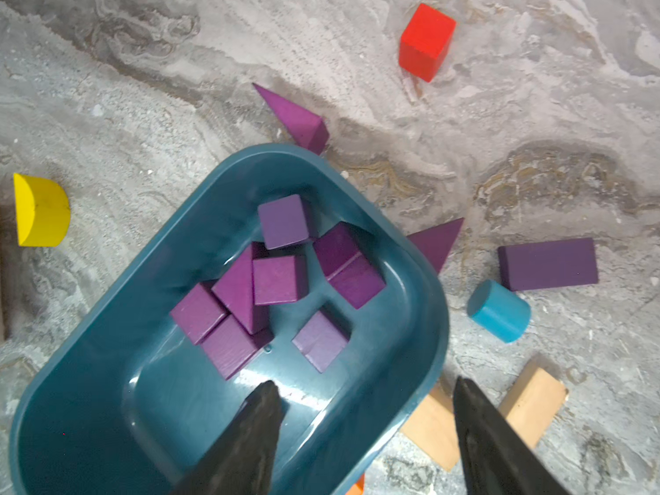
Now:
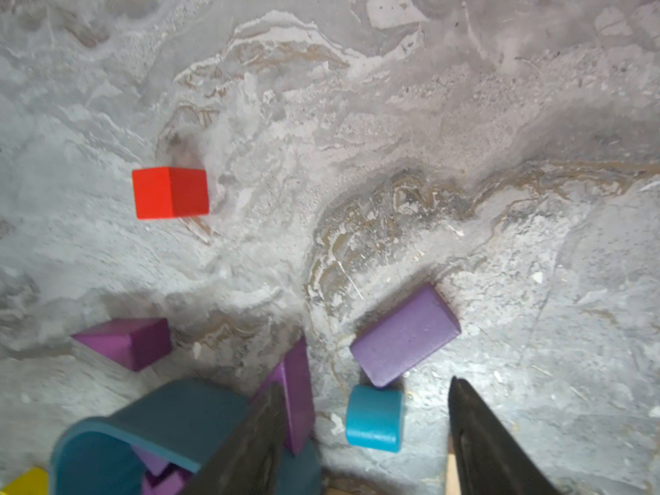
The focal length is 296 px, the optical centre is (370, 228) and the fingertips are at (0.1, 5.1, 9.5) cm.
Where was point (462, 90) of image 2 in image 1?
out of view
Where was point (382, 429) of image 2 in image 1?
[511, 320]
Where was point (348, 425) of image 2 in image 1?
[486, 303]
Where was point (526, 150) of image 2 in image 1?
out of view
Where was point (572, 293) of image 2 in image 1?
out of view
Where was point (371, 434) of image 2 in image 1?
[501, 319]
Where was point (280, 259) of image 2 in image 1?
[469, 154]
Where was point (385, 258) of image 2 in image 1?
[555, 204]
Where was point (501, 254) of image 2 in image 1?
[638, 251]
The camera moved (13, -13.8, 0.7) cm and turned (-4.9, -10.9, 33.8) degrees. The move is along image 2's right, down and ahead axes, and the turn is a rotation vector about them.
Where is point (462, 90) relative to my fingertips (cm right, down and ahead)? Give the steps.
In image 1: out of view, so can't triangulate
Depth ≈ 16.4 cm
Right of the camera ≈ 5.1 cm
Down from the camera ≈ -7.2 cm
Offset = (right, down, depth) - fingertips = (5.1, -7.2, 16.4) - (0.1, 5.1, 9.5) = (5.0, -12.3, 6.9) cm
Between the fingers? no
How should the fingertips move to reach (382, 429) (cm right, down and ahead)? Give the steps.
In image 1: (511, 320)
Lens distortion: small
Without the rotation = (511, 320) rotated by (4.9, 10.9, -33.8) degrees = (608, 183)
Shift in y = 183 - 429 = -246 px
Pixels from centre = 183 - 228 = -45 px
Depth = (focal length · move down - pixels from centre · move ahead) / shift = (296 · (-13.8) - (-45) · 0.7) / (-246) = (-4084.8 - (-31.5)) / (-246) = -4053.3 / (-246) = 16.5 cm
Right of the camera ≈ 0.7 cm
Down from the camera ≈ 10.5 cm
Offset = (right, down, depth) - fingertips = (0.7, 10.5, 16.5) - (0.1, 5.1, 9.5) = (0.6, 5.4, 7.0) cm
Between the fingers? no
